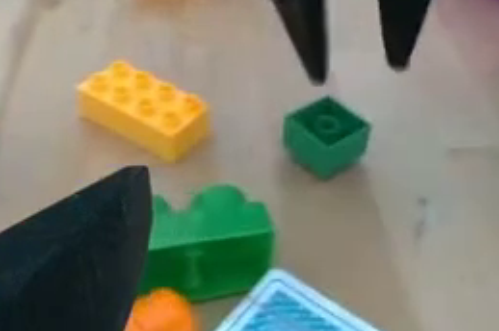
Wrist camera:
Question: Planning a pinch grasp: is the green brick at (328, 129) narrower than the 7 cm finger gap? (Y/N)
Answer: Y

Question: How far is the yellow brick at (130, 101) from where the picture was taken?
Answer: 31.5 cm

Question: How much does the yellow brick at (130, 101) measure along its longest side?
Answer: 6.6 cm

